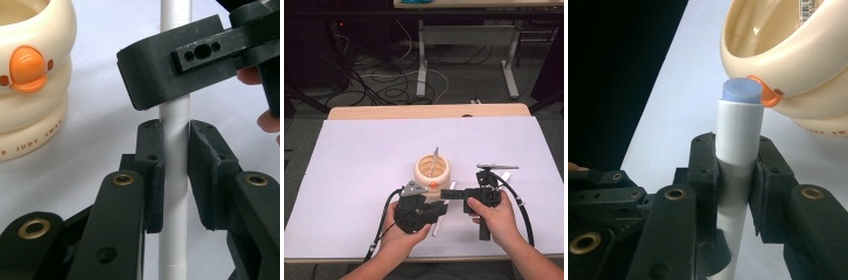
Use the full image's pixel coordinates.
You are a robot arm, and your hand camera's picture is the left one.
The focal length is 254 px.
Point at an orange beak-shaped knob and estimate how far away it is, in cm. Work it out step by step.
Position in the image: (28, 69)
Edges: (28, 48), (28, 92)
Size in pixels = 92 - 48 = 44 px
Physical size ≈ 2.0 cm
Depth = focal length × physical size / size in pixels = 254 × 2.0 / 44 = 11.5 cm
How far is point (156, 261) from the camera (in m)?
0.172
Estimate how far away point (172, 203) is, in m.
0.092
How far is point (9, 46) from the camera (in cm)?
10.3
